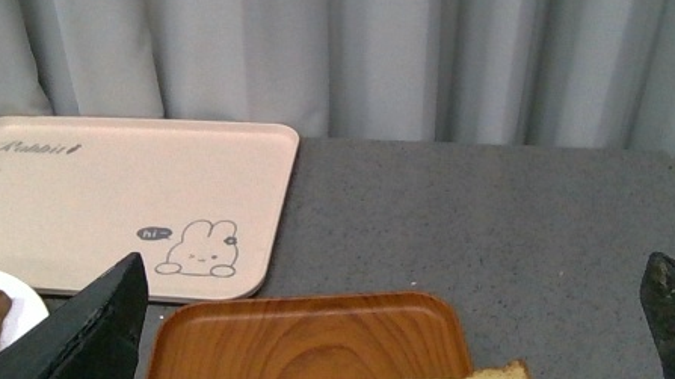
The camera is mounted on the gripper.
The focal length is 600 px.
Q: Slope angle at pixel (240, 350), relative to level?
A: approx. 1 deg
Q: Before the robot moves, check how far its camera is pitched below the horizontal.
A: approx. 35 deg
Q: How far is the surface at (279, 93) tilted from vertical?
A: approx. 6 deg
